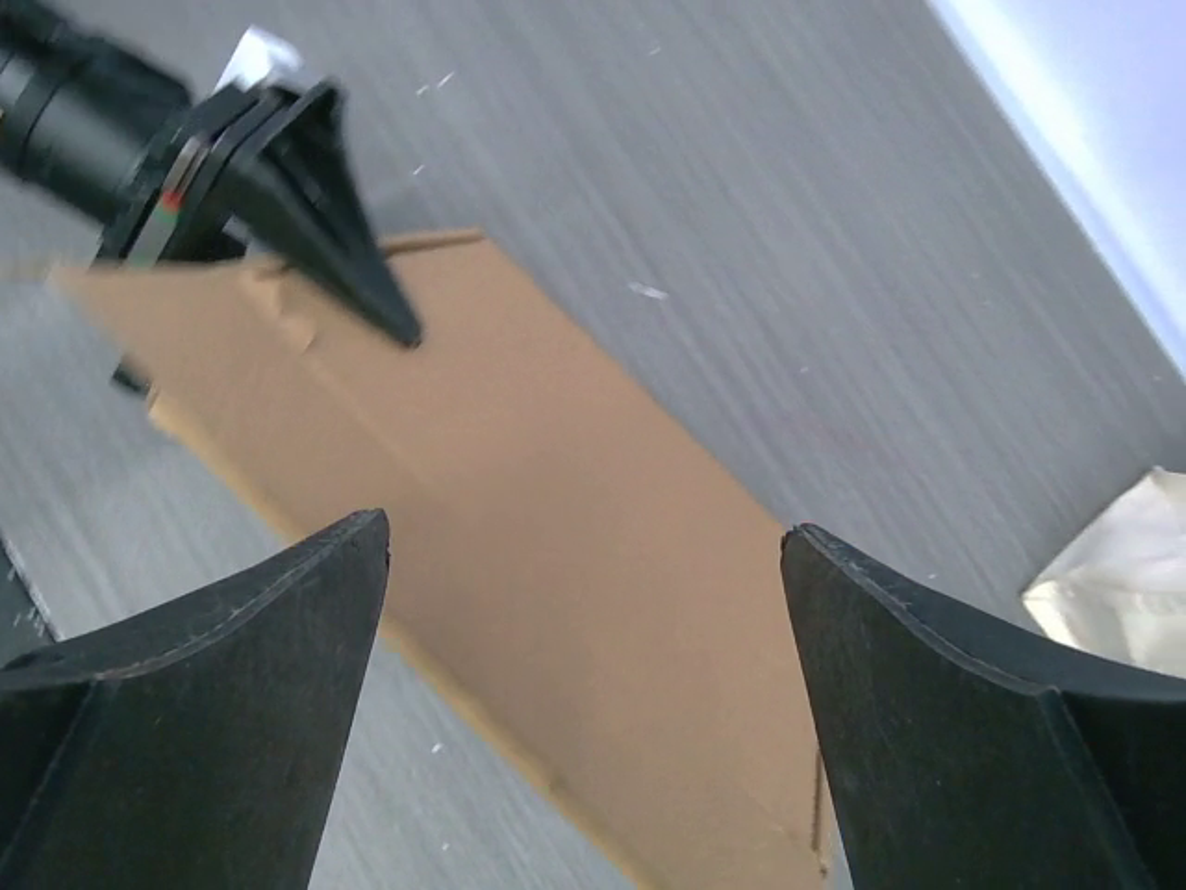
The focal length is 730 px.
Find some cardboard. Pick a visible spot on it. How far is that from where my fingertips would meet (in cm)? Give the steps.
Where the fingertips would meet: pixel (582, 532), depth ≈ 14.9 cm
Cardboard: pixel (586, 588), depth ≈ 24.5 cm
Forward = object depth − fingertip depth = 24.5 − 14.9 = 9.6 cm
Right of the fingertips ≈ 0.0 cm
Down from the fingertips ≈ 3.1 cm
Total distance = √(forward² + right² + down²) = √(9.6² + 0.0² + 3.1²) = 10.1 cm
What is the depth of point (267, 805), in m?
0.096
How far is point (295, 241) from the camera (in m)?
0.234
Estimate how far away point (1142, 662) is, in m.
0.412
